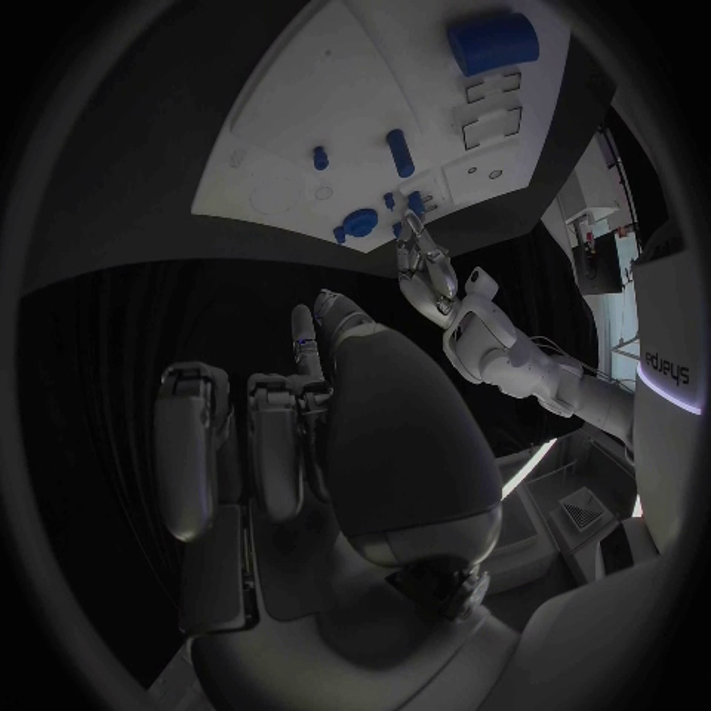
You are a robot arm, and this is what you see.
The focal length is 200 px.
What's the camera depth reading for point x=334, y=147, in centimetres? -> 14.7 centimetres.
What's the camera depth reading for point x=251, y=174, in centimetres? -> 15.8 centimetres.
What's the camera depth reading for point x=276, y=154, in centimetres? -> 13.4 centimetres.
What's the camera depth reading for point x=341, y=159, in centimetres? -> 16.4 centimetres.
What's the camera depth reading for point x=224, y=222, in centimetres? -> 21.4 centimetres.
What's the camera depth reading for point x=285, y=227, in centimetres? -> 27.4 centimetres.
